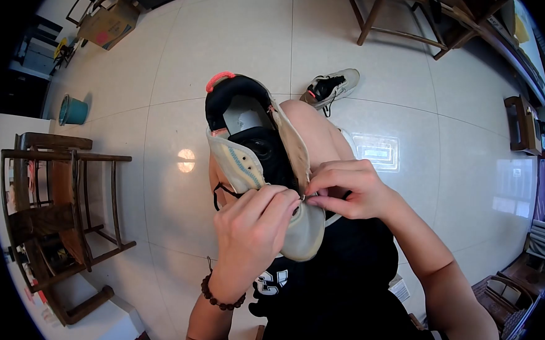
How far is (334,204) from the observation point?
246 millimetres

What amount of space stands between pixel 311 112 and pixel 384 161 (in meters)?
0.604

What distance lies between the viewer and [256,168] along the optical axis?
0.773 feet

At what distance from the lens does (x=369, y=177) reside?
0.206 meters

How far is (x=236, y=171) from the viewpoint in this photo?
9.28 inches

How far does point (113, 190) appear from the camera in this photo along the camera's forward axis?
0.769 metres

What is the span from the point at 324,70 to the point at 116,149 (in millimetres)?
1284

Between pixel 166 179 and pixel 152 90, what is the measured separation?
0.532 metres

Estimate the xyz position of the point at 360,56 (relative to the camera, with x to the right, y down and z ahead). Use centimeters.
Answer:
(42.0, -55.5, 73.5)

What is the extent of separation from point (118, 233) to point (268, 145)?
3.600ft

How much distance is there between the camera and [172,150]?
2.863ft

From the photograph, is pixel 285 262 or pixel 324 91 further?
pixel 324 91

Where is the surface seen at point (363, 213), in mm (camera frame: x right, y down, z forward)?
(124, 60, 236)

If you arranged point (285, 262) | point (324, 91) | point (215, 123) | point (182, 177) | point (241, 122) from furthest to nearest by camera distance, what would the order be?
1. point (182, 177)
2. point (324, 91)
3. point (285, 262)
4. point (241, 122)
5. point (215, 123)

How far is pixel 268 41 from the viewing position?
0.792 meters

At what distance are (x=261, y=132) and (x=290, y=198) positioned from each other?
0.287ft

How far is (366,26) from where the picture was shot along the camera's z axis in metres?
0.585

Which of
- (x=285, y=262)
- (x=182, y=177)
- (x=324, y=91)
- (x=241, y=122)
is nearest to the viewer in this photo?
(x=241, y=122)

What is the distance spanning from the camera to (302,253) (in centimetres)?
27.9

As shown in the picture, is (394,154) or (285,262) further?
(394,154)

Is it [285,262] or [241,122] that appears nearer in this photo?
[241,122]

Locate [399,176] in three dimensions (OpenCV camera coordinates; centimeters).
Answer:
(58.2, 2.9, 73.4)

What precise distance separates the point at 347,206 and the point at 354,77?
2.240 ft
